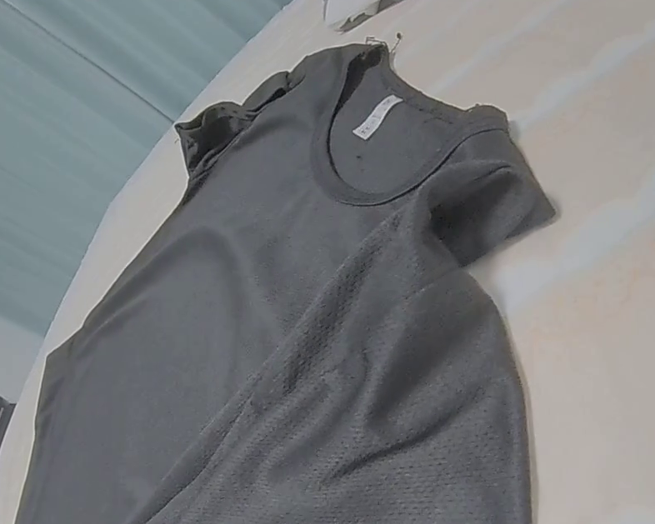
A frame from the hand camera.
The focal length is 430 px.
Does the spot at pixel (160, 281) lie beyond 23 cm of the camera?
Yep
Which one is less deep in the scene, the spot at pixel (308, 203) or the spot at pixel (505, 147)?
spot at pixel (505, 147)
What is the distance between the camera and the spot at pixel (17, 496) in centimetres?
51
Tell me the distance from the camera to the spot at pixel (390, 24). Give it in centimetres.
36
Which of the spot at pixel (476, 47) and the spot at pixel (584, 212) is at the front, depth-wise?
spot at pixel (584, 212)
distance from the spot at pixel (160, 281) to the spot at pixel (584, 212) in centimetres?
35
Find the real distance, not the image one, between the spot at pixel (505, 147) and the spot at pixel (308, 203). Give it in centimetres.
12
